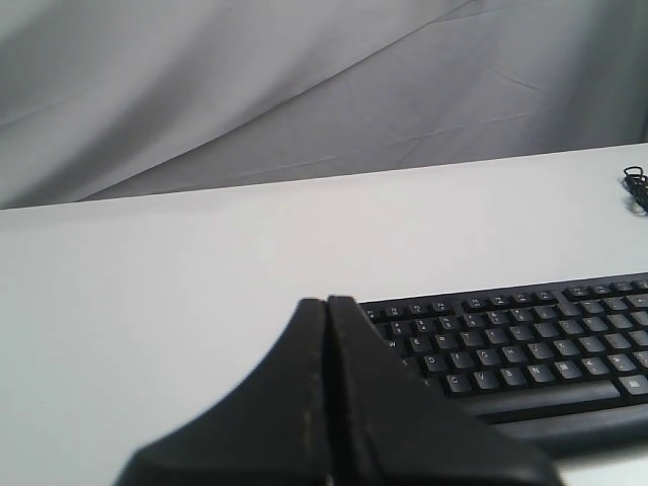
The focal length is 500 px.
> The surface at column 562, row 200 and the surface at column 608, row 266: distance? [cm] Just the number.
12.0
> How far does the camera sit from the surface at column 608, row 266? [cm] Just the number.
47.0
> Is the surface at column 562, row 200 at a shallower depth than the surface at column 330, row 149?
Yep
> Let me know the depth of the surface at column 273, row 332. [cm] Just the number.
40.5
